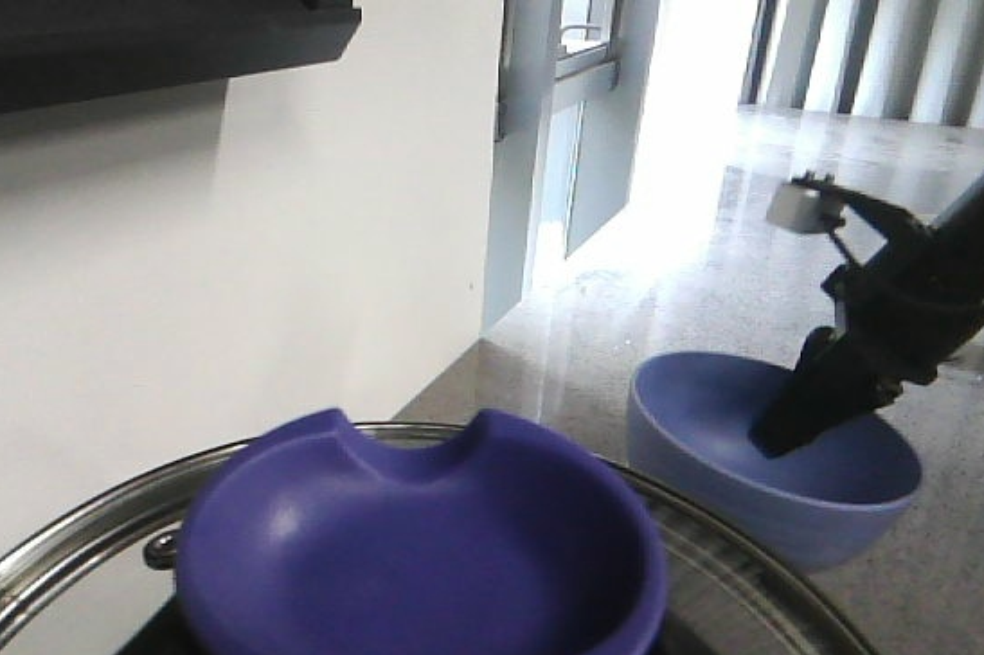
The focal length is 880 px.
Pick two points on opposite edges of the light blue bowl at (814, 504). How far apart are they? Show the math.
Real size ≈ 16.4 cm
Edges: (637, 369), (890, 525)
Apparent size = sqrt((890 - 637)^2 + (525 - 369)^2) = 297 px
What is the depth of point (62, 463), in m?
0.404
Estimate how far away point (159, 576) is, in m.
0.179
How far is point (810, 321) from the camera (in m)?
0.964
